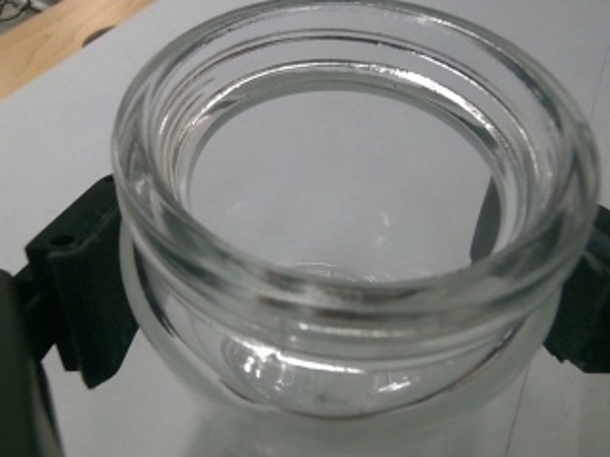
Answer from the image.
Q1. Measure the straight-line distance from the spot at pixel (128, 77) to the spot at pixel (86, 210).
(A) 210 mm
(B) 433 mm
(C) 102 mm
A1. (A)

Q2. Distance of the spot at pixel (90, 117) from the lens?
(A) 512 mm
(B) 235 mm
A2. (B)

Q3. what depth is the spot at pixel (122, 292) at
(A) 84 mm
(B) 131 mm
A3. (A)

Q4. Is the spot at pixel (597, 73) out past 120 mm from the camera?
(A) Yes
(B) No
A4. (A)

Q5. Camera-wise, the spot at pixel (86, 210) or the spot at pixel (609, 50), which is closer?
(A) the spot at pixel (86, 210)
(B) the spot at pixel (609, 50)
A5. (A)

